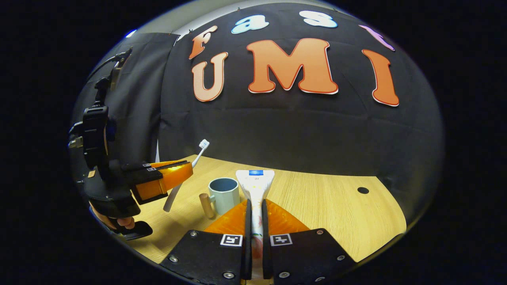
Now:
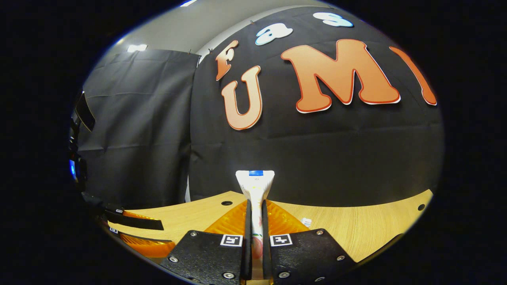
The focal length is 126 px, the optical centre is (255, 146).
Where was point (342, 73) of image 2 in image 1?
[290, 66]
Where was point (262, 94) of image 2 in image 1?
[224, 75]
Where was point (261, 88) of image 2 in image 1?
[225, 70]
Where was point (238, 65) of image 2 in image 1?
[210, 49]
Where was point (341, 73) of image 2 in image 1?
[290, 66]
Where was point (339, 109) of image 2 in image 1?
[281, 93]
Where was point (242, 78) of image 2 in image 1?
[211, 60]
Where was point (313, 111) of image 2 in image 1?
[259, 92]
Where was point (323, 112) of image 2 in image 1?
[268, 94]
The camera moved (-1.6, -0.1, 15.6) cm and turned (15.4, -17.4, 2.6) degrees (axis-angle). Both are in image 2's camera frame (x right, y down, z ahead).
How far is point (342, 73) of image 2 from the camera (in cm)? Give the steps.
In image 1: (290, 66)
Lens distortion: too large to triangulate
Depth by eye ≈ 24.7 cm
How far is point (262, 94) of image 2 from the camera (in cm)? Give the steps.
In image 1: (224, 75)
Lens distortion: too large to triangulate
Depth by eye ≈ 47.2 cm
